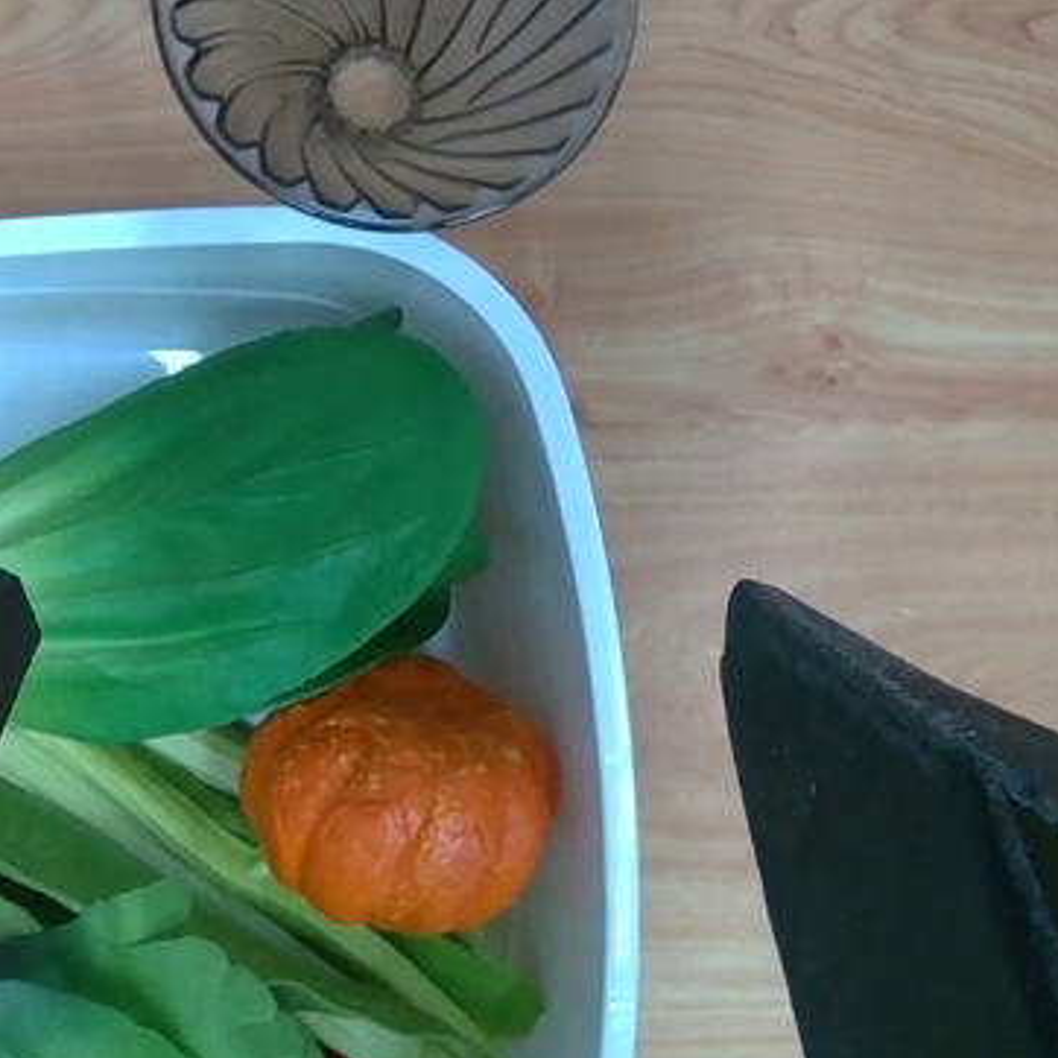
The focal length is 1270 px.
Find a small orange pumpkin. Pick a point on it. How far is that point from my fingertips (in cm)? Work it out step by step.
Where the fingertips would meet: at (358, 601), depth ≈ 14.9 cm
Small orange pumpkin: at (404, 775), depth ≈ 29.9 cm
Ahead = object depth - fingertip depth = 29.9 - 14.9 = 15.0 cm
Right of the fingertips ≈ 0.9 cm
Down from the fingertips ≈ 5.9 cm
Distance = sqrt(ahead^2 + right^2 + down^2) = sqrt(15.0^2 + 0.9^2 + 5.9^2) = 16.1 cm
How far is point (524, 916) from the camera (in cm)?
35.3
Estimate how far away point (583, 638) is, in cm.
29.7
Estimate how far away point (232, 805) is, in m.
0.335
